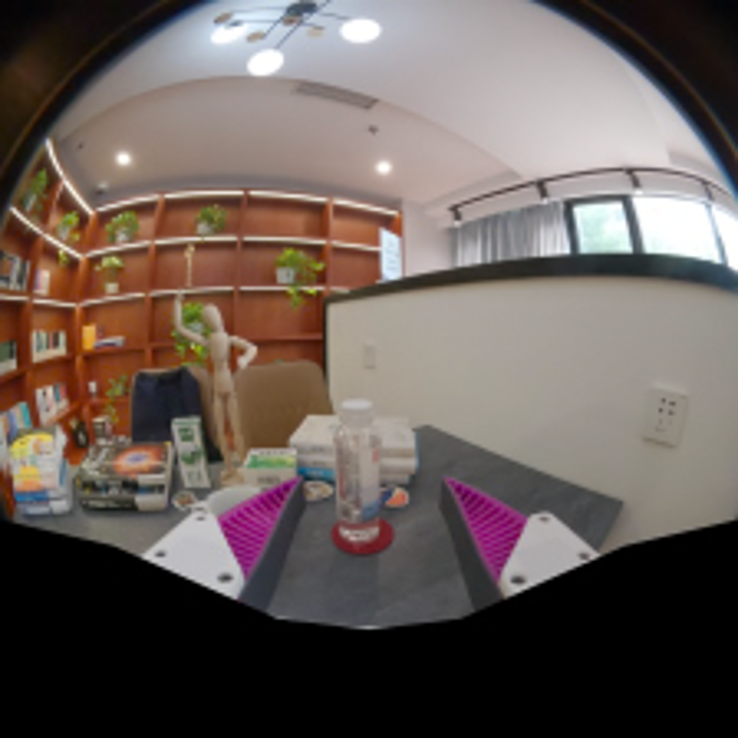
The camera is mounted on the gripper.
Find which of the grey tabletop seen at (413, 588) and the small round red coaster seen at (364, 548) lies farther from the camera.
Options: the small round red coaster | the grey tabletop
the small round red coaster
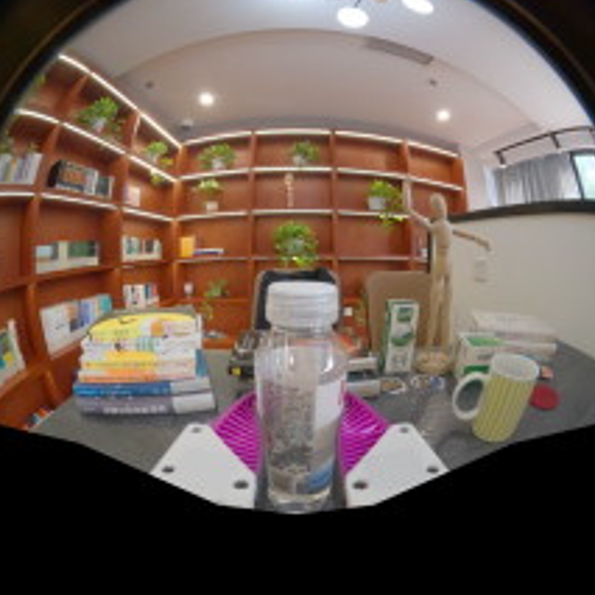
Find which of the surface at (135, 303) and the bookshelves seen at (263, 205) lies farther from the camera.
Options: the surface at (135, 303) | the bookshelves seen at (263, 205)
the bookshelves seen at (263, 205)
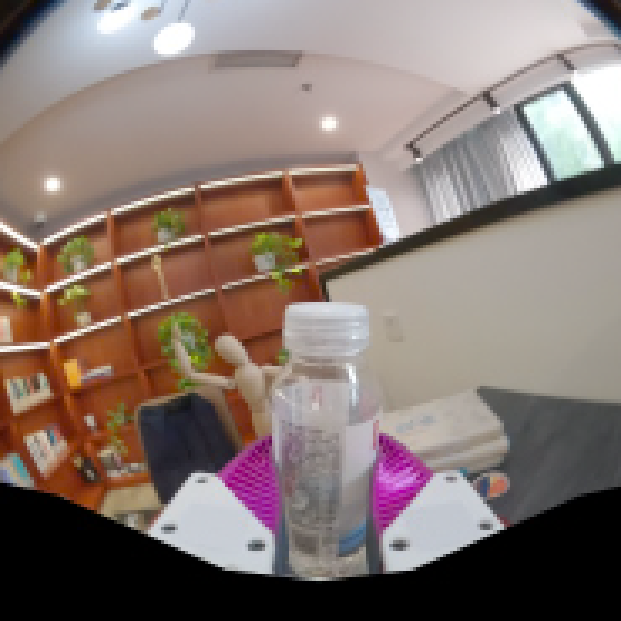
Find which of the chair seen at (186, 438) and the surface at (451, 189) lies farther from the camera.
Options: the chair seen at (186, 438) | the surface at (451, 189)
the surface at (451, 189)
